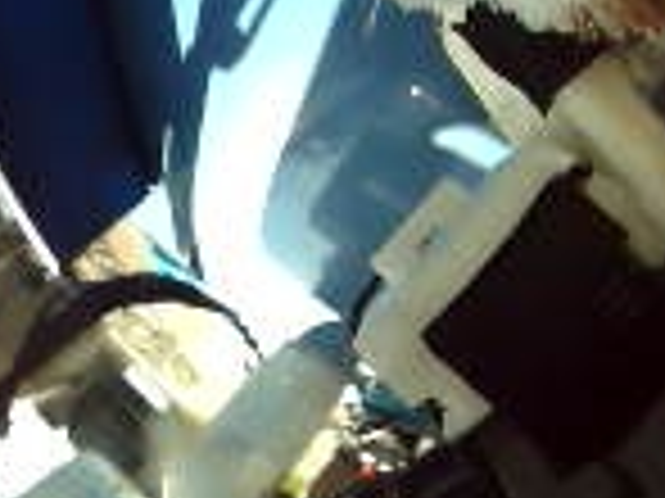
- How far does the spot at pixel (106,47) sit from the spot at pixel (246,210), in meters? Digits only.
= 0.134
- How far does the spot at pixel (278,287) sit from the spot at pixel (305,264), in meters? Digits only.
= 0.048
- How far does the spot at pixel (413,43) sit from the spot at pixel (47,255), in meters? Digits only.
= 0.231
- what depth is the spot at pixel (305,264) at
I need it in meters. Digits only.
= 0.201
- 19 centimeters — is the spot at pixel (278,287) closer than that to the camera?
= No.
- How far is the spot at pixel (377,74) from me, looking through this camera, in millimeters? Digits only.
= 98
